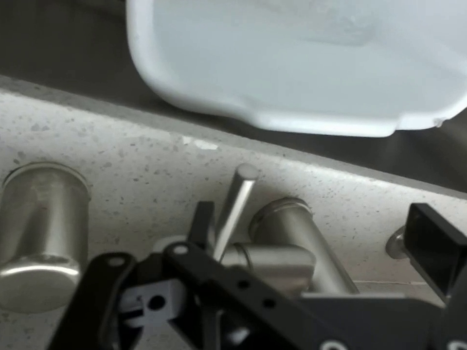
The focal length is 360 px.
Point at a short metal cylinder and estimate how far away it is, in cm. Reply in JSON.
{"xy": [39, 233], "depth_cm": 16.6}
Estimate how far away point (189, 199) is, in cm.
24.5
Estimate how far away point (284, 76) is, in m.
0.296
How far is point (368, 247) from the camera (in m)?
0.353
